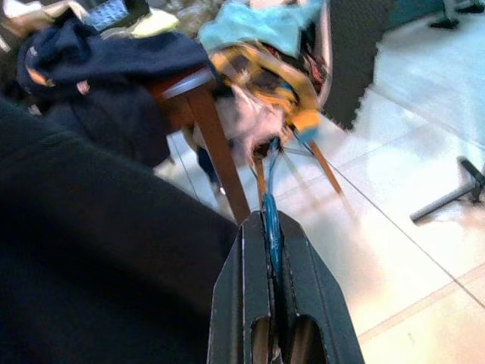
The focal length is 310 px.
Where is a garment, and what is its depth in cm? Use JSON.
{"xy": [276, 26], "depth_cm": 71.7}
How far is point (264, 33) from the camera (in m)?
0.689
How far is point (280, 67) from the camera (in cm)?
67.7
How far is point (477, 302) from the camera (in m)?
0.740
